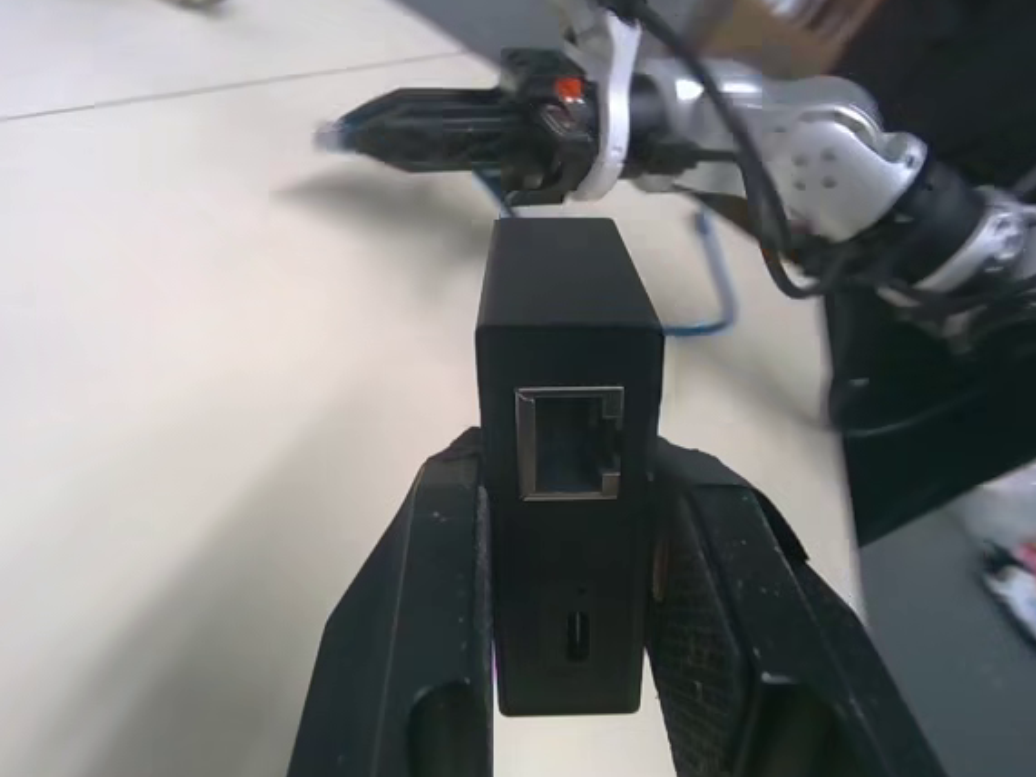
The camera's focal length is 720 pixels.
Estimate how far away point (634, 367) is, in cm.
7.5
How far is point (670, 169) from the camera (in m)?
0.327
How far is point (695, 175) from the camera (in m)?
0.331
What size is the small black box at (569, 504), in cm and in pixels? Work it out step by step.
Real span ≈ 7.1 cm
Edge pixels: (569, 218), (569, 712)
Apparent span = 712 − 218 = 494 px
